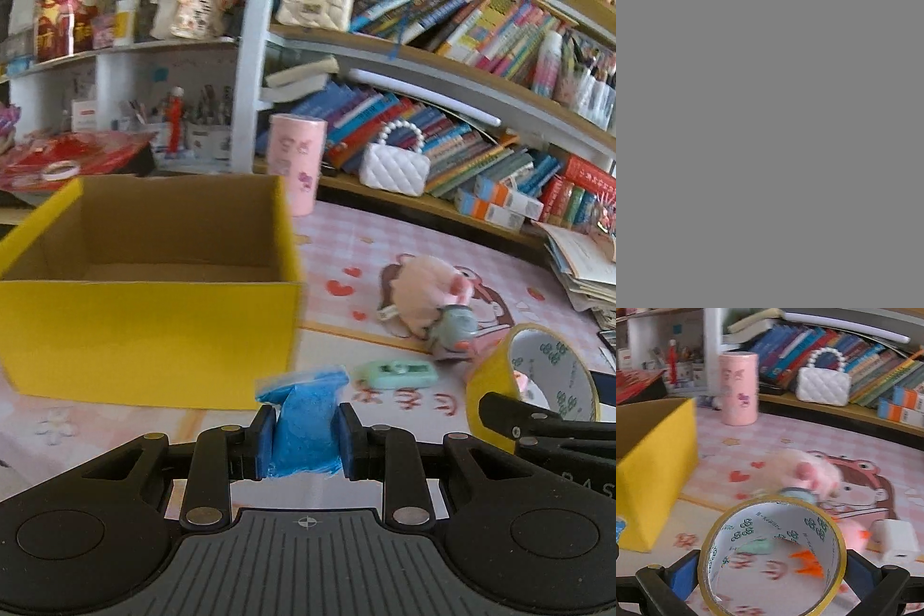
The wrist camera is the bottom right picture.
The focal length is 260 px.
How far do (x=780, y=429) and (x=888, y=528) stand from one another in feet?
1.164

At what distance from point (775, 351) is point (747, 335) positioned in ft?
0.282

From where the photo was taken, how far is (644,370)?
0.808 m

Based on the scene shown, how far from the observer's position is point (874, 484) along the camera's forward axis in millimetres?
414

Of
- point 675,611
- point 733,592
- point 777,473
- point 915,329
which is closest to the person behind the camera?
point 675,611

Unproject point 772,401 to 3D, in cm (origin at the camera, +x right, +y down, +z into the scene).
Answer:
(0.6, -15.8, 66.6)

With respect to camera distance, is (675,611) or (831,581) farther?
(831,581)

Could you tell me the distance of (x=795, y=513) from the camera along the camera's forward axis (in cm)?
15.3

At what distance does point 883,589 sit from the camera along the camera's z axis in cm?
7.0

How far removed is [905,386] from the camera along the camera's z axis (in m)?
0.572

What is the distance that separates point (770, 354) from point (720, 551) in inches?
25.38

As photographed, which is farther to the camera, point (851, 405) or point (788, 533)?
point (851, 405)

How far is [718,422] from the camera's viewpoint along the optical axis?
606 mm

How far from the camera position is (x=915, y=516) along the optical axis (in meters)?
0.343

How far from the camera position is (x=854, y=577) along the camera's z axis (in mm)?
109

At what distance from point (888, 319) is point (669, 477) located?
26.57 inches

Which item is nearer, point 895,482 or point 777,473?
point 777,473

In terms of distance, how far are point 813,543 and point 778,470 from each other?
172 millimetres

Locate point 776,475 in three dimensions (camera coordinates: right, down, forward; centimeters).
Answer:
(0.8, 1.7, 32.3)

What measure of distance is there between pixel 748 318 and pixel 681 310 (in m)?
0.330

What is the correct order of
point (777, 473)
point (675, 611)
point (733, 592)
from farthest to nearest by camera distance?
1. point (777, 473)
2. point (733, 592)
3. point (675, 611)

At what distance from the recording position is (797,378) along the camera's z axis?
673 millimetres

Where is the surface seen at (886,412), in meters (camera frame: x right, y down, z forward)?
(0.277, -0.124, 0.576)
